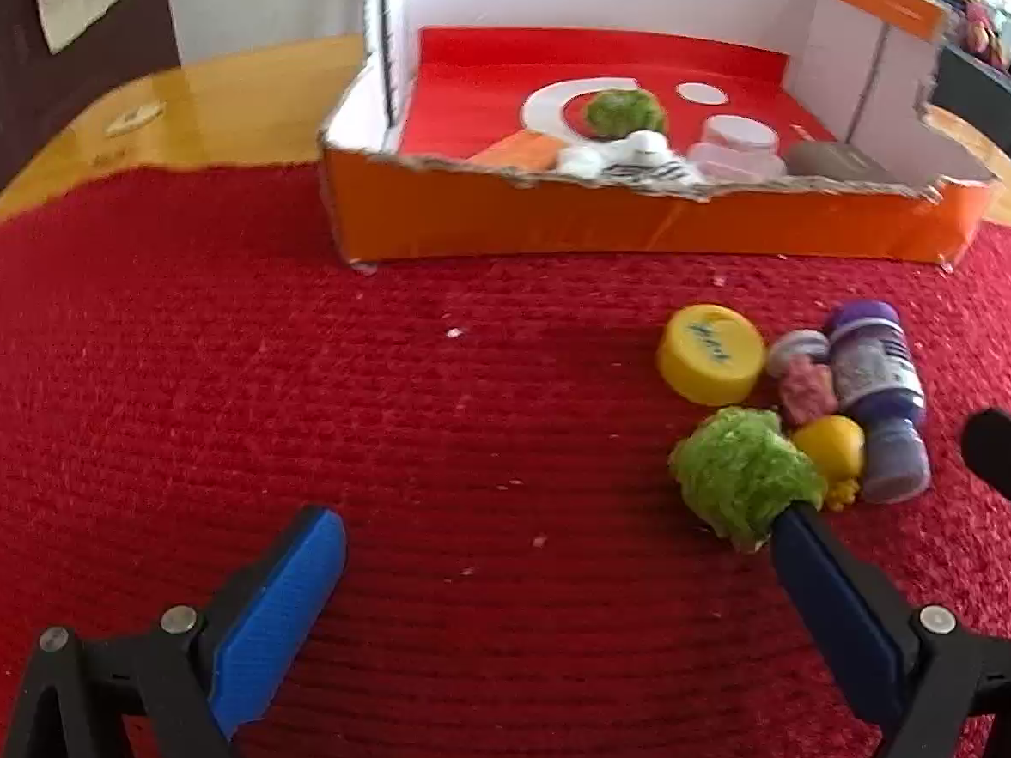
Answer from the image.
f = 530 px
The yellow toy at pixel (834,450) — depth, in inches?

Around 4.6 in

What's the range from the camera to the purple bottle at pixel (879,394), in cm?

Around 12.1 cm

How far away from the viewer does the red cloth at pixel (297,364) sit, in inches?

Around 5.5 in

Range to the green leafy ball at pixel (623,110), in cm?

Around 21.7 cm

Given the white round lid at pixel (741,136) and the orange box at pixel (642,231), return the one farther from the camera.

The white round lid

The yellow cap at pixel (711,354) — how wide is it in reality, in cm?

Around 3.0 cm

